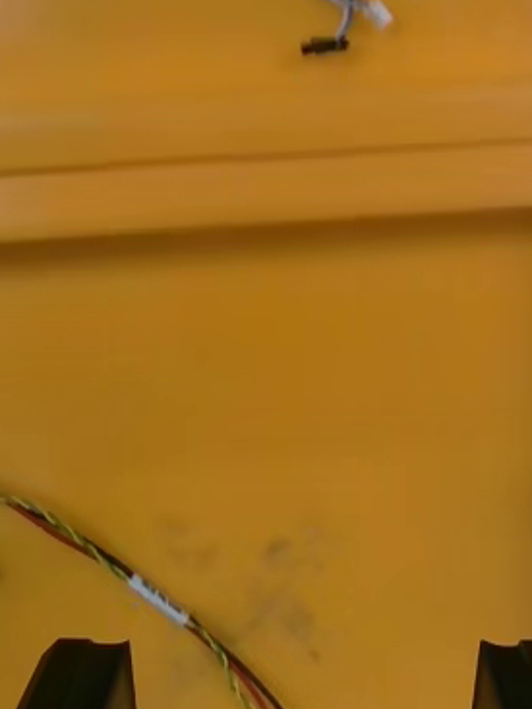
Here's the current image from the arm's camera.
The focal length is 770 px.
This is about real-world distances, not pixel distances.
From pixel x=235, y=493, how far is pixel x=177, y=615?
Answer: 4.8 cm.
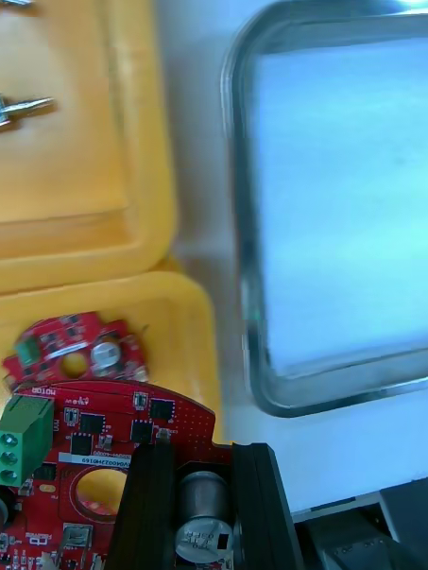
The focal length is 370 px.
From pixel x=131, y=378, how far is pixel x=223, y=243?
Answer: 11.1 cm.
